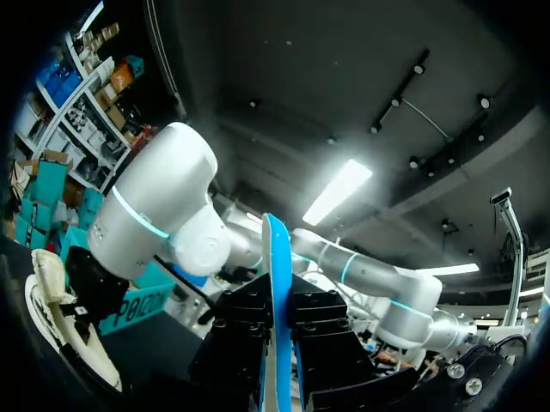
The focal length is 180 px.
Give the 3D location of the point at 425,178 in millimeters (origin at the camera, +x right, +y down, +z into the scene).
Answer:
(1795, -393, 1678)

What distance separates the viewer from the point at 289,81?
180.5 centimetres

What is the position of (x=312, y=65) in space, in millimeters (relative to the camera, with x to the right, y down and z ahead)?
(349, -1558, 1464)

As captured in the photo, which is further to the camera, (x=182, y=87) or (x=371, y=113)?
(x=182, y=87)

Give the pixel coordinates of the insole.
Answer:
[277,283]

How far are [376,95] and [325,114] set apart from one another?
0.75 metres

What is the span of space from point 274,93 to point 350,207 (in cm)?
238.3

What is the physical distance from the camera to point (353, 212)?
10.959 feet

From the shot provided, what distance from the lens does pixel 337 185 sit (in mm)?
2406

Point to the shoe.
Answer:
(51, 310)

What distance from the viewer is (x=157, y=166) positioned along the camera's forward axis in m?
0.14

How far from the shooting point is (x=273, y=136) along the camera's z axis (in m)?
2.88

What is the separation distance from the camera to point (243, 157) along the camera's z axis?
3.89 metres

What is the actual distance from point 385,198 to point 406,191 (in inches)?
22.10

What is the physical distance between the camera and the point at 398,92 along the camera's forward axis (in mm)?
1212

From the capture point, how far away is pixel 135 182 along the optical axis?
132 millimetres

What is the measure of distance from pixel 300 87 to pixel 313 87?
0.567ft

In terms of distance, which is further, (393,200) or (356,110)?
(393,200)

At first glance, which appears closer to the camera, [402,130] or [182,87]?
[402,130]
